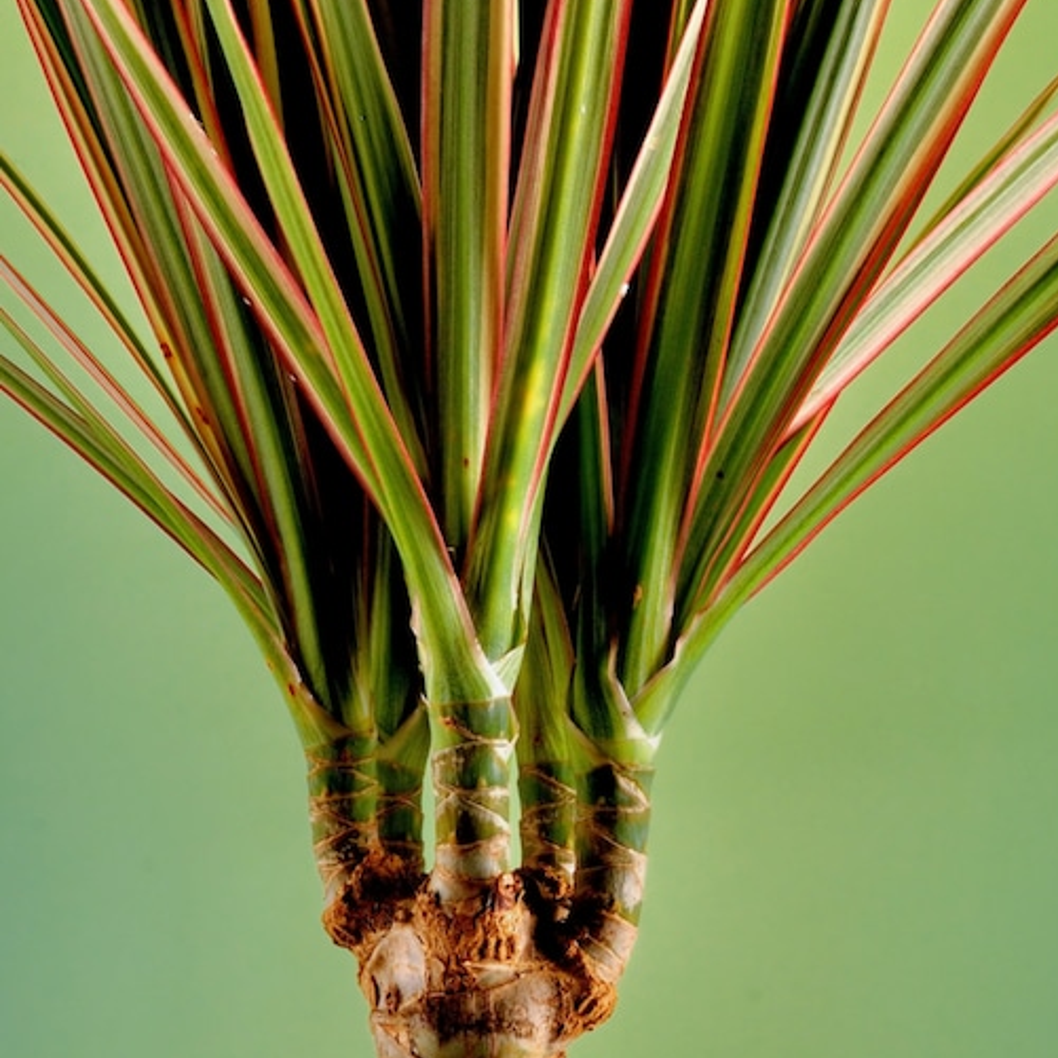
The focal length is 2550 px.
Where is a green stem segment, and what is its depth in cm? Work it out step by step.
Position in the image: (471, 797)
Endpoints: (465, 902), (478, 702)
Apparent size = sqrt((478 - 465)^2 + (902 - 702)^2) = 200 px
True size ≈ 4.2 cm
Depth = focal length * true size / apparent size = 2550 * 4.2 / 200 = 53.5 cm
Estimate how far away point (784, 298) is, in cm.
55.7
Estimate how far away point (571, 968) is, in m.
0.55
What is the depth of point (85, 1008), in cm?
66.5
